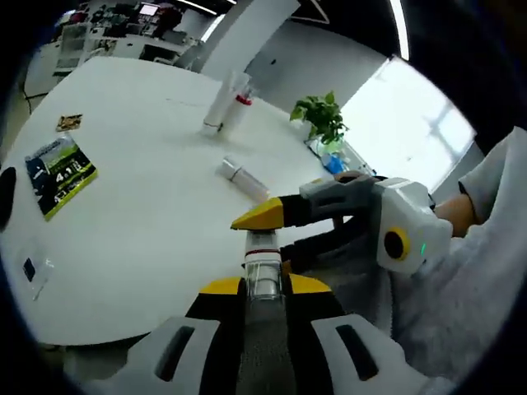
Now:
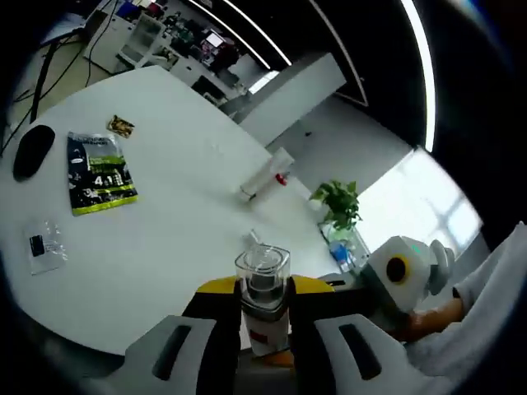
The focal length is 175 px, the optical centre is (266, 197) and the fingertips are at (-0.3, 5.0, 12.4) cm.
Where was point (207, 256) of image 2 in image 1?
[180, 199]
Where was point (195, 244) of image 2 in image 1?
[165, 192]
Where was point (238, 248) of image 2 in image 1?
[214, 180]
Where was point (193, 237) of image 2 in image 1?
[162, 185]
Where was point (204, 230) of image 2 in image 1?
[172, 174]
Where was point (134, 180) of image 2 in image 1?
[92, 159]
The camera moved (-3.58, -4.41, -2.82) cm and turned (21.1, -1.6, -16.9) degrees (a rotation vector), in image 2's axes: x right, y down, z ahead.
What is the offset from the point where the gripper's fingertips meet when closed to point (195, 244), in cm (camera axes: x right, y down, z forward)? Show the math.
In image 1: (165, 192)
Lens distortion: too large to triangulate
Depth by eye ~ 26.5 cm
Right of the camera ~ -11.7 cm
Down from the camera ~ 7.7 cm
From the fingertips = (right, down, depth) - fingertips = (-11.7, 7.7, 26.5) - (-0.3, 5.0, 12.4) = (-11.4, 2.7, 14.1) cm
Between the fingers? no
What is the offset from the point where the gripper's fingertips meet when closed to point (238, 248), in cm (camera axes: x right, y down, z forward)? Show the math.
In image 1: (214, 180)
Lens distortion: small
Corrected for the turn = (214, 180) rotated by (-21.1, 1.6, 16.9) degrees = (216, 230)
Parallax in x = 216 - 238 = -22 px
Pixels from centre = 216 - 266 = -50 px
Depth = (focal length * move right - pixels from centre * move ahead) / parallax = (175 * (-3.58) - (-50) * (-2.82)) / (-22) = (-626.5 - 141) / (-22) = -767.5 / (-22) = 34.9 cm
Right of the camera ~ -5.8 cm
Down from the camera ~ 10.4 cm
From the fingertips = (right, down, depth) - fingertips = (-5.8, 10.4, 34.9) - (-0.3, 5.0, 12.4) = (-5.5, 5.4, 22.5) cm
Between the fingers? no
